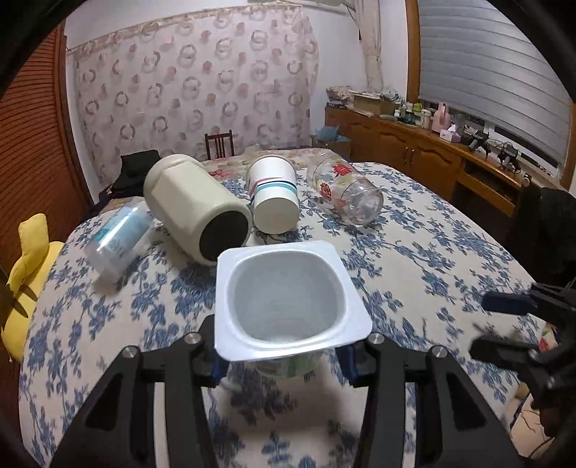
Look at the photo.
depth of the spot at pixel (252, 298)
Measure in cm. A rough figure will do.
10cm
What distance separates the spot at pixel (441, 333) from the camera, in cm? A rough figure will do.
14cm
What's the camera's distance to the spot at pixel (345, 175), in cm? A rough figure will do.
25cm
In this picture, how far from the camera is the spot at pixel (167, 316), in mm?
162mm
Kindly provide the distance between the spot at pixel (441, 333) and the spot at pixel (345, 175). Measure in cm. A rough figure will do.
20cm
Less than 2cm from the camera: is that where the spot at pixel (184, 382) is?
nope
